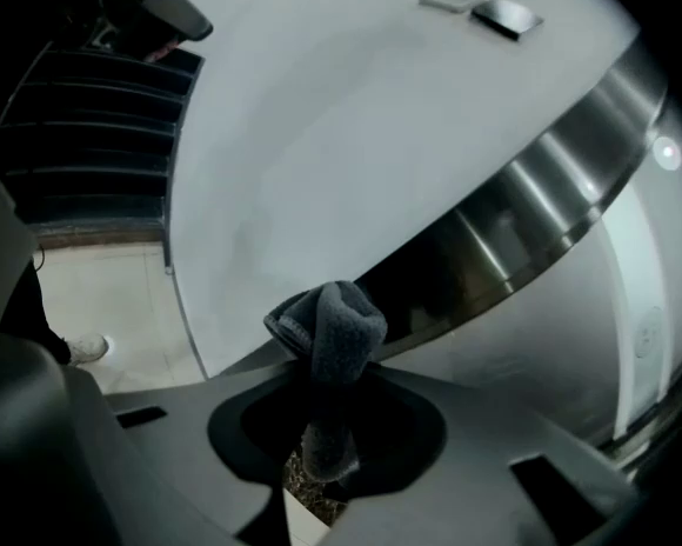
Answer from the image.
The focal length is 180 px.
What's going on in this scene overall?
A gripper is holding a bunched-up dark grey cloth in an indoor space with pale walls and a light tiled floor. A shiny metal band curves across the right side, and dark stair-like slats sit at the upper left. Part of a person's leg and a light-coloured shoe can be seen at the left.

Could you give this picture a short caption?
Gripper holding a dark grey cloth

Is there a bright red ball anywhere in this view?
No, there isn't.

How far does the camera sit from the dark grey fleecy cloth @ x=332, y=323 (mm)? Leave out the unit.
77

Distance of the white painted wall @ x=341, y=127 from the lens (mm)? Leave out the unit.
190

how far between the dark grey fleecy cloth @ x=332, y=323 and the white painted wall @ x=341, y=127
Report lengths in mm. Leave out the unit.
238

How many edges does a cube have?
A cube has 12 edges.

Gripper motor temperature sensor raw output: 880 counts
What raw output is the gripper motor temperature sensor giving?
The gripper motor temperature sensor is giving 880 counts.

